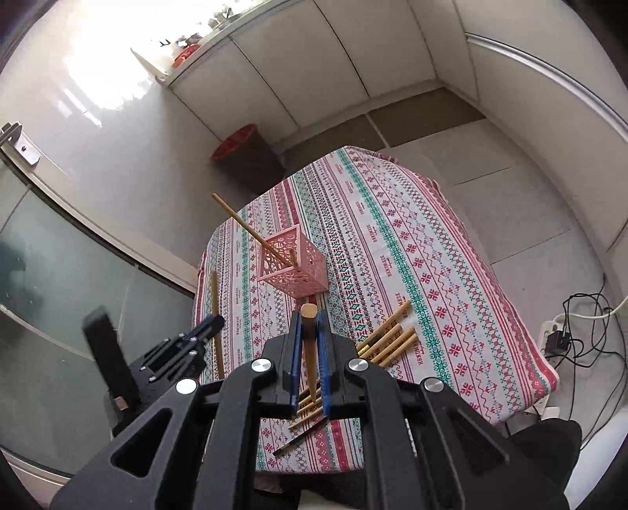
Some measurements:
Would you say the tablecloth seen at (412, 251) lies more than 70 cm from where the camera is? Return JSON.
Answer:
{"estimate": false}
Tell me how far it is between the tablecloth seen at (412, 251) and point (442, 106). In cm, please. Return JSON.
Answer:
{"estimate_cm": 97.6}
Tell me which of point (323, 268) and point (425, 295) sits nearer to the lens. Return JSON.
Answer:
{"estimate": "point (425, 295)"}
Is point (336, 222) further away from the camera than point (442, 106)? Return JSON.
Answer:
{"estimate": false}
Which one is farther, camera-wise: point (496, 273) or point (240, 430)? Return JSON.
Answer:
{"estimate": "point (496, 273)"}
